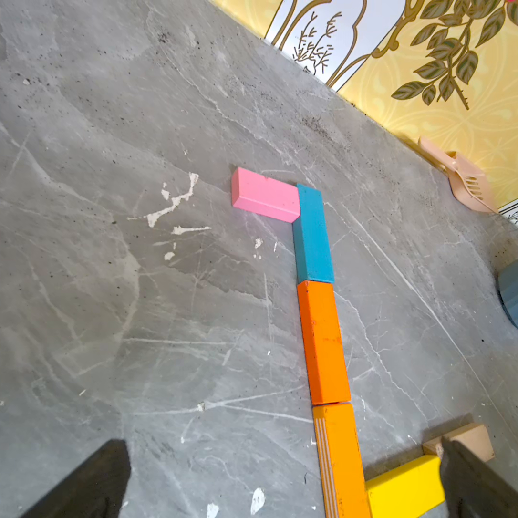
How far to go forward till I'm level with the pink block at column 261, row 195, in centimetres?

In the pointing direction, the distance still to close between the jaws and the pink block at column 261, row 195 is 20.2 cm.

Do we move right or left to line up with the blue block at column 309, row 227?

To grasp the blue block at column 309, row 227, the jaws have to slide right.

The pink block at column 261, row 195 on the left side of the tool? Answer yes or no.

Yes.

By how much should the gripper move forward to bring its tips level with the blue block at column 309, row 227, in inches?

Along the gripper's pointing direction, the blue block at column 309, row 227 lies ahead of the fingertips by 8.3 in.

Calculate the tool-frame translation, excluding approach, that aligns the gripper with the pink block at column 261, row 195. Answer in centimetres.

Aligning the claw with the pink block at column 261, row 195 in the end effector's frame takes 1.4 cm left and 2.5 cm up.

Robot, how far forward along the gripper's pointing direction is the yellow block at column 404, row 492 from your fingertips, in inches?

Only counting the approach direction, the yellow block at column 404, row 492 is forward of the fingertip plane by 3.3 in.

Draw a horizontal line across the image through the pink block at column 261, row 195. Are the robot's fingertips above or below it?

In the image, the robot's fingertips are below the pink block at column 261, row 195.

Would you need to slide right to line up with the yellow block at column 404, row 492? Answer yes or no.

Yes.

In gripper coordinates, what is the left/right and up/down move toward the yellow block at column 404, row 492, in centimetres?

To center the yellow block at column 404, row 492 on the tool axis, the gripper moves 9.4 cm right and 15.5 cm down.

